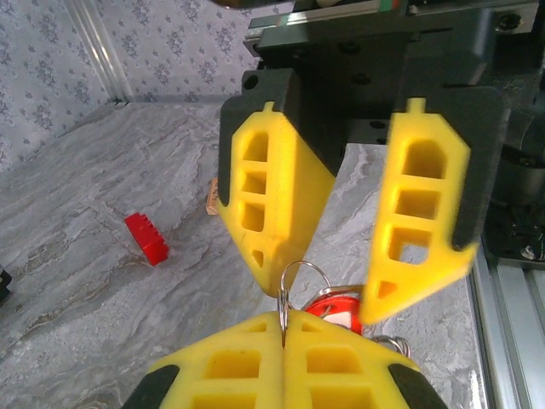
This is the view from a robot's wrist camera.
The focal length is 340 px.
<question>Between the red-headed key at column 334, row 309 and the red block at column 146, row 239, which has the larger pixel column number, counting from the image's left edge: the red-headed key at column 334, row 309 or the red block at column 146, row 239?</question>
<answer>the red-headed key</answer>
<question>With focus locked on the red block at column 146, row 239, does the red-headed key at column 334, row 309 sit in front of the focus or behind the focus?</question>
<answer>in front of the focus</answer>
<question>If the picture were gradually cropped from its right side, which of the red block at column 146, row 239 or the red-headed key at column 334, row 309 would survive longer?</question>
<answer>the red block</answer>
